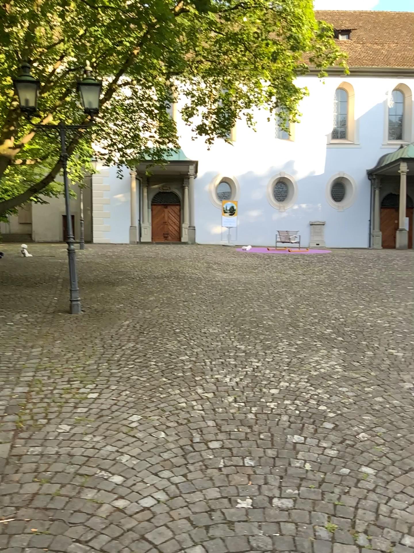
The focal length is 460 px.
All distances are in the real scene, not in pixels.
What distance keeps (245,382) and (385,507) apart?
1.79 meters

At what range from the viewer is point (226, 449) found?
8.95 feet

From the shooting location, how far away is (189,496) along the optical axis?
227cm

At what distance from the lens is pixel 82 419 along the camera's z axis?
3184mm

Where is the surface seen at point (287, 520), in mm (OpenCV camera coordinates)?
(364, 1128, 2080)

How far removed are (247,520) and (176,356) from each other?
2621 mm

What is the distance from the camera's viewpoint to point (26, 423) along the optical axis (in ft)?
10.3

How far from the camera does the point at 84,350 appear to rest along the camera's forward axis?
491 centimetres

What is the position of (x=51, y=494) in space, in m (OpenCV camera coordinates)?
(-0.77, 1.12, 2.30)

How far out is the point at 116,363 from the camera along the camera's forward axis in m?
4.47

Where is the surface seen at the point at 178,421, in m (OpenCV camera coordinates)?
(-0.18, 1.02, 3.12)

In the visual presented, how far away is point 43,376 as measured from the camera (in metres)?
4.10

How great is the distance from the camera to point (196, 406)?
337 centimetres

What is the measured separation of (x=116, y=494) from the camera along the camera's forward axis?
2285mm
